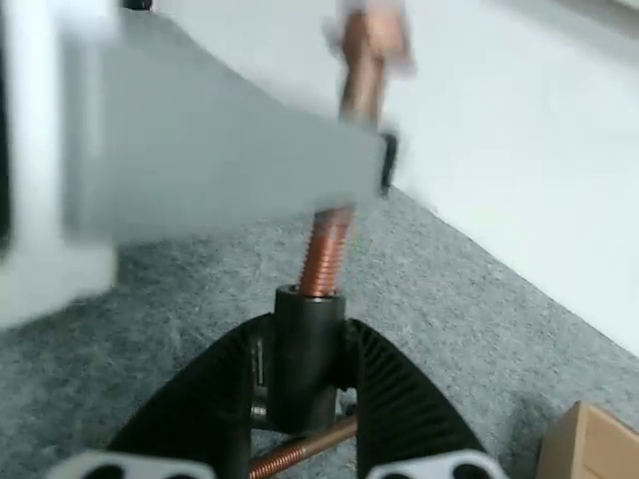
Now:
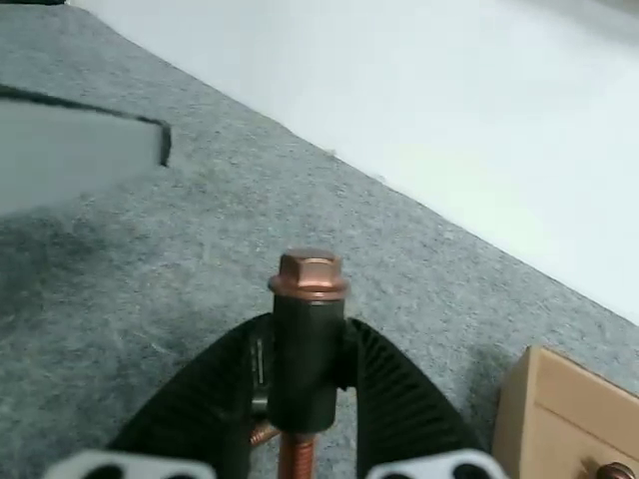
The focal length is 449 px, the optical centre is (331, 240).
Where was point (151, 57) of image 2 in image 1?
[224, 69]
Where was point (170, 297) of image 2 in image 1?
[226, 303]
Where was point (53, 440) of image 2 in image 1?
[110, 427]
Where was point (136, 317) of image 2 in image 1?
[194, 318]
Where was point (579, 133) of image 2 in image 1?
out of view
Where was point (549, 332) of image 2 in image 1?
[596, 389]
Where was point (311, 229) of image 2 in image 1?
[362, 251]
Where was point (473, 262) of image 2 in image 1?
[521, 306]
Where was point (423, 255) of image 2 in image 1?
[471, 293]
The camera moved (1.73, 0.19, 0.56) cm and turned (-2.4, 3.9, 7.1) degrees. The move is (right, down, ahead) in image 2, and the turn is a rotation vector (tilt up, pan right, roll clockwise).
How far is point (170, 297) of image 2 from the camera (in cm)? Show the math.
Same point in image 1: (226, 303)
Lens distortion: small
With the camera's turn undone = (226, 303) rotated by (2.4, -3.9, -7.1) degrees = (202, 299)
Disparity in x = 202 - 170 = 32 px
Pixels from centre = 202 - 331 = -129 px
Depth = (focal length * move right - pixels from centre * move ahead) / disparity = (449 * 1.73 - (-129) * 0.56) / 32 = (776.77 - (-72.24)) / 32 = 849.01 / 32 = 26.5 cm
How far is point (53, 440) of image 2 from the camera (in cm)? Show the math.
Same point in image 1: (110, 427)
Lens distortion: small
With the camera's turn undone = (110, 427) rotated by (2.4, -3.9, -7.1) degrees = (100, 439)
Disparity in x = 100 - 53 = 47 px
Pixels from centre = 100 - 331 = -231 px
Depth = (focal length * move right - pixels from centre * move ahead) / disparity = (449 * 1.73 - (-231) * 0.56) / 47 = (776.77 - (-129.36)) / 47 = 906.13 / 47 = 19.3 cm
